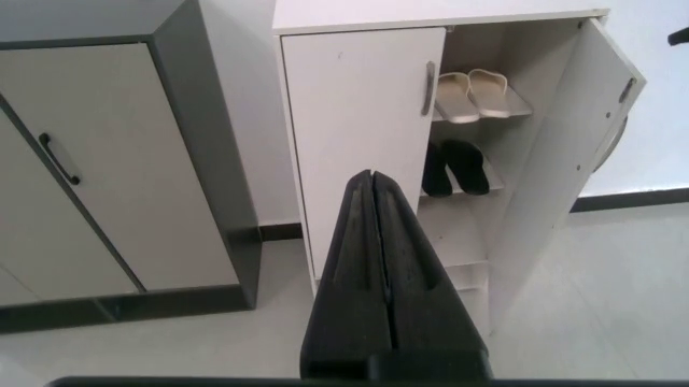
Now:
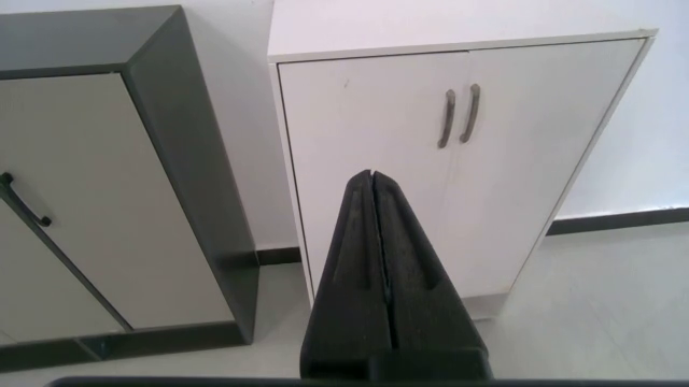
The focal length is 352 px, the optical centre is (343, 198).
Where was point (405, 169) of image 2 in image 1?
[393, 135]
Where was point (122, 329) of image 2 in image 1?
[136, 290]
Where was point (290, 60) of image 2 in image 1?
[291, 33]
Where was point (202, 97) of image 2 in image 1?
[213, 76]
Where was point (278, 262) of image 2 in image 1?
[279, 238]
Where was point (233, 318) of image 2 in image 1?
[238, 282]
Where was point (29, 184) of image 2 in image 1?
[63, 145]
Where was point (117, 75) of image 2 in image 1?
[144, 45]
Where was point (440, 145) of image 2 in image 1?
[423, 113]
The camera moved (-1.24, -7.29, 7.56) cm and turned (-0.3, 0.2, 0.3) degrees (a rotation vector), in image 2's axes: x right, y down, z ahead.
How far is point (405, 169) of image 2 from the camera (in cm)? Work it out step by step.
Match in image 1: (393, 135)
Lens distortion: small
With the camera's turn undone = (393, 135) rotated by (0.3, -0.2, -0.3) degrees = (391, 133)
Shift in y = 133 - 169 = -36 px
Pixels from centre = 133 - 198 = -65 px
Depth = (focal length * move down - pixels from centre * move ahead) / shift = (352 * (-7.29) - (-65) * 7.56) / (-36) = (-2566.08 - (-491.4)) / (-36) = -2074.68 / (-36) = 57.6 cm
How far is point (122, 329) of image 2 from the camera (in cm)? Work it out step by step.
Match in image 1: (136, 290)
Lens distortion: small
With the camera's turn undone = (136, 290) rotated by (0.3, -0.2, -0.3) degrees = (135, 289)
Shift in y = 289 - 329 = -40 px
Pixels from centre = 289 - 198 = 91 px
Depth = (focal length * move down - pixels from centre * move ahead) / shift = (352 * (-7.29) - 91 * 7.56) / (-40) = (-2566.08 - 687.96) / (-40) = -3254.04 / (-40) = 81.4 cm
